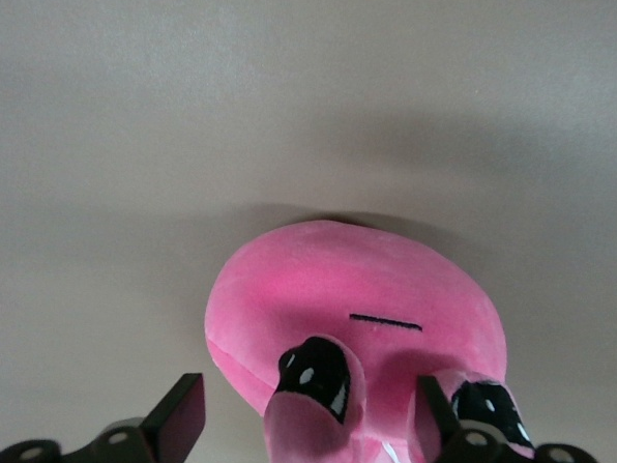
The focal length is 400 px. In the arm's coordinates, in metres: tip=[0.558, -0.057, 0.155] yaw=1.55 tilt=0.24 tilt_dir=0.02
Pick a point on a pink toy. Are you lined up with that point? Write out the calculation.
Pink toy: pixel (329, 313)
Going straight down, the gripper lands at: (309, 401)
Error right in the picture ≈ 0.010 m
Error up in the picture ≈ 0.020 m
Picture right, in the arm's axes = (cos(yaw), sin(yaw)) = (cos(1.55), sin(1.55)) = (0.021, 1.000)
Picture up, in the arm's axes = (-sin(yaw), cos(yaw)) = (-1.000, 0.021)
Move = error right * picture right + error up * picture up = 0.010 * (0.021, 1.000) + 0.020 * (-1.000, 0.021) = (-0.020, 0.010) m
Goal = tip + move = (0.558, -0.057) + (-0.020, 0.010) = (0.538, -0.047) m
Length of the move = sqrt((-0.020)^2 + 0.010^2) = 0.022 m
Lined up (within 0.02 m)? 0.022 >= 0.02, so no
